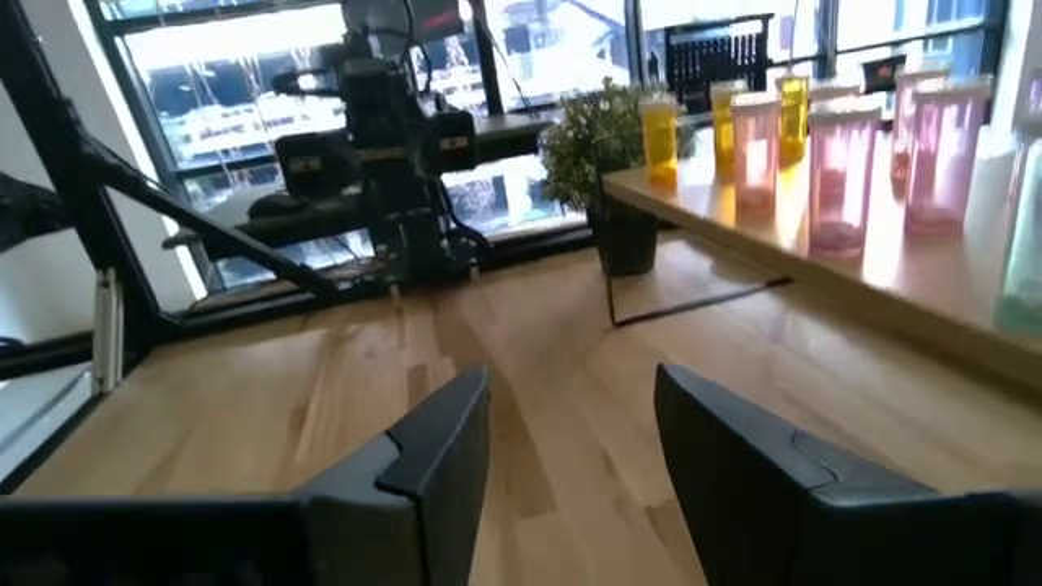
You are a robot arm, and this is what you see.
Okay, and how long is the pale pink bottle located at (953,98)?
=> 6.5 cm
